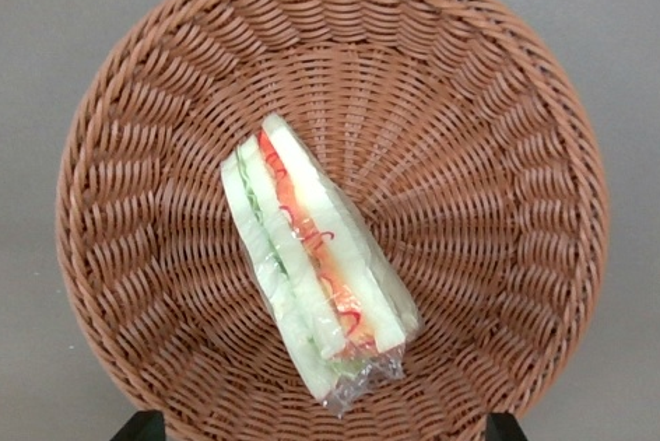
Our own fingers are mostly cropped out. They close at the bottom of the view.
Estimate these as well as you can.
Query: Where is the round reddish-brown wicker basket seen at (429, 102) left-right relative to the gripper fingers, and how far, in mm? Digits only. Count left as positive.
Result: -48
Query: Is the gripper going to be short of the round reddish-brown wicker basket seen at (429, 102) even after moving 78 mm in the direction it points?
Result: yep
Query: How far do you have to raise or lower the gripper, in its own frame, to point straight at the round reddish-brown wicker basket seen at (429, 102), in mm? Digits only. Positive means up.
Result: 109
